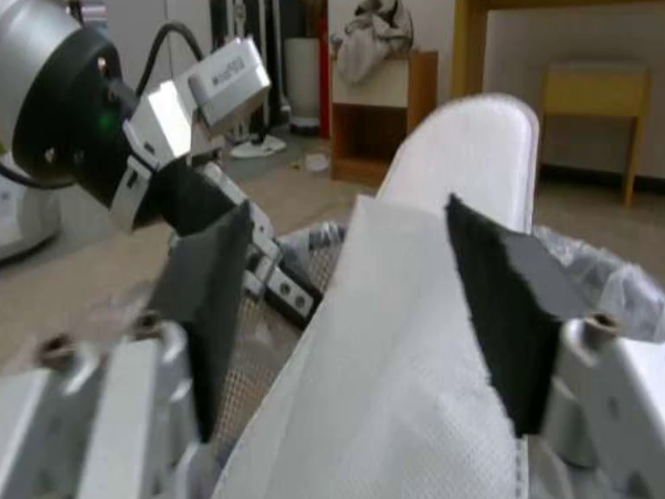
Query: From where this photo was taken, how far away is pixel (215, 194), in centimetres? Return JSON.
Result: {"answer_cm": 21.7}
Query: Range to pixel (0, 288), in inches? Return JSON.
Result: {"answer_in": 46.4}
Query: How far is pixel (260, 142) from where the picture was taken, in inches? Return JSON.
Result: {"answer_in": 99.1}
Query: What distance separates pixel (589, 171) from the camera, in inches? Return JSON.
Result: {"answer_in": 73.0}
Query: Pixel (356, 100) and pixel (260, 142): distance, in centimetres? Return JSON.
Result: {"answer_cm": 88.3}
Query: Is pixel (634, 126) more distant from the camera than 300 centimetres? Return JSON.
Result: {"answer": false}
